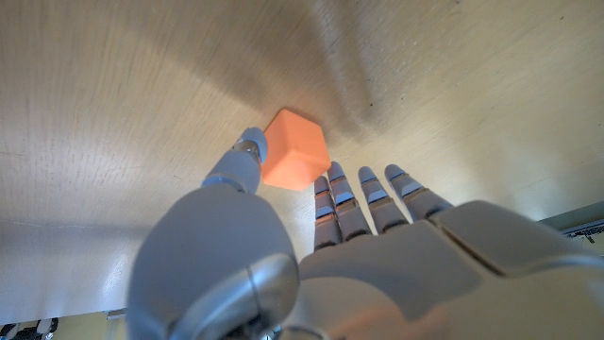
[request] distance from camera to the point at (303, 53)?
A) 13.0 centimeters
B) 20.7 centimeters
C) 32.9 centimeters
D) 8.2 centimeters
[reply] A)
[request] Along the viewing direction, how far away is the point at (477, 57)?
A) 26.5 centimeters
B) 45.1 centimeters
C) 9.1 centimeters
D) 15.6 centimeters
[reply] D)
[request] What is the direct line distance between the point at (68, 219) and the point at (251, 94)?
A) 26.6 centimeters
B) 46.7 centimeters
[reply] A)
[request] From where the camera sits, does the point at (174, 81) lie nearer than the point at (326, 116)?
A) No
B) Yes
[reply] B)
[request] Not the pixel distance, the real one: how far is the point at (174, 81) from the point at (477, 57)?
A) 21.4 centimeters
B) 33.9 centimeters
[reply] A)
